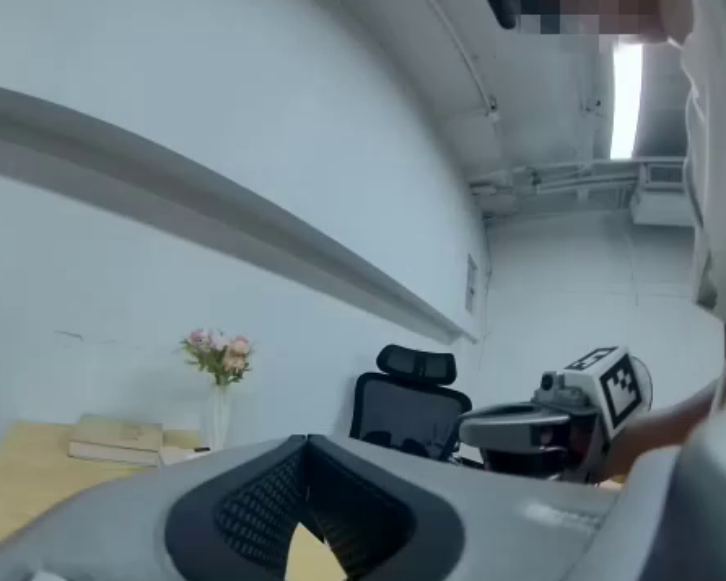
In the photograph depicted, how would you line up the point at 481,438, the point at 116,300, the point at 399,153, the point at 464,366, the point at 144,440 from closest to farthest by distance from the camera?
the point at 481,438, the point at 144,440, the point at 116,300, the point at 399,153, the point at 464,366

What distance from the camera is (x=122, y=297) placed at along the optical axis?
18.15 inches

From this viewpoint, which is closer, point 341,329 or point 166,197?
point 166,197

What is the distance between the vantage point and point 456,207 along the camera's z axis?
2242mm

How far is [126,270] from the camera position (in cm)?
47.1

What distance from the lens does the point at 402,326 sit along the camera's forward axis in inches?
64.62

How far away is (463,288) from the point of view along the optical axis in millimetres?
2285

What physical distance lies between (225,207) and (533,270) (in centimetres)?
338.0

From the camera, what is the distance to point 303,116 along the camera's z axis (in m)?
0.804

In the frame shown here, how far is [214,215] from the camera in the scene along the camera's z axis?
0.686 m

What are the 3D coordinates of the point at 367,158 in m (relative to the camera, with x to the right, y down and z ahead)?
(0.034, -0.618, 1.109)

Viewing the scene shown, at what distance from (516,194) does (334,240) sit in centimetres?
287.6

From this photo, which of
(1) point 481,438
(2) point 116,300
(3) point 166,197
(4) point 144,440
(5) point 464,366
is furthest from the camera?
(5) point 464,366

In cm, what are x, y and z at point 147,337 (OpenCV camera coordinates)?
(-58.6, 12.0, 50.6)

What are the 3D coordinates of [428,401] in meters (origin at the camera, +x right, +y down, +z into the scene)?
(0.311, 0.491, 1.052)

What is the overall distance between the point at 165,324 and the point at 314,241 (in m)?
0.606

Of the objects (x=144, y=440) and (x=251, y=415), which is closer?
(x=144, y=440)

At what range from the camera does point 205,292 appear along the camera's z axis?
65.7 cm

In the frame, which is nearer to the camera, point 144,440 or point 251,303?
point 144,440

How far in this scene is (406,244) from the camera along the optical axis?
135.4 cm

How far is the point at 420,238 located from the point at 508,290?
7.035 feet

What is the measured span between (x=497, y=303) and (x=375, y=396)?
2579 millimetres

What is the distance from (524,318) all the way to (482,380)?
35.38 inches
